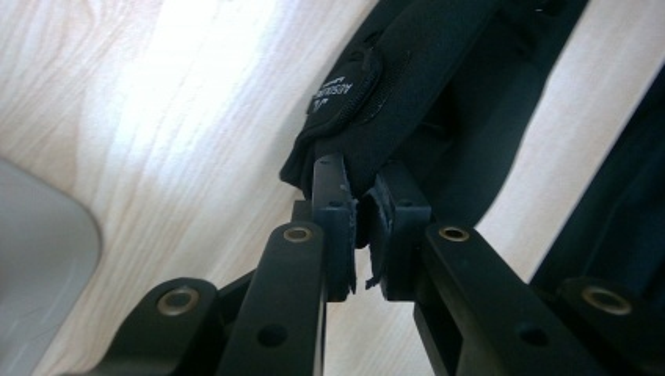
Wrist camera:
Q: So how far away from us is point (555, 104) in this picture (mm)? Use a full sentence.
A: Measured from the camera, point (555, 104) is 189 mm away.
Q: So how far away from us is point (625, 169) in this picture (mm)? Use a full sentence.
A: Measured from the camera, point (625, 169) is 204 mm away.
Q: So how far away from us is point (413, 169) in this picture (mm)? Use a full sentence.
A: Measured from the camera, point (413, 169) is 162 mm away.
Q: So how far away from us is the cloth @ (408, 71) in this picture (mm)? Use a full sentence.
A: Measured from the camera, the cloth @ (408, 71) is 97 mm away.
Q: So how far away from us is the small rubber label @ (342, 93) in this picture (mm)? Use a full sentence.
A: Measured from the camera, the small rubber label @ (342, 93) is 122 mm away.
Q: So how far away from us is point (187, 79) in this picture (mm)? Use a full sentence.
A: Measured from the camera, point (187, 79) is 181 mm away.
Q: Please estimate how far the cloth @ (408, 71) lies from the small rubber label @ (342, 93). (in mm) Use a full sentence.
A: Between the cloth @ (408, 71) and the small rubber label @ (342, 93), the distance is 31 mm.
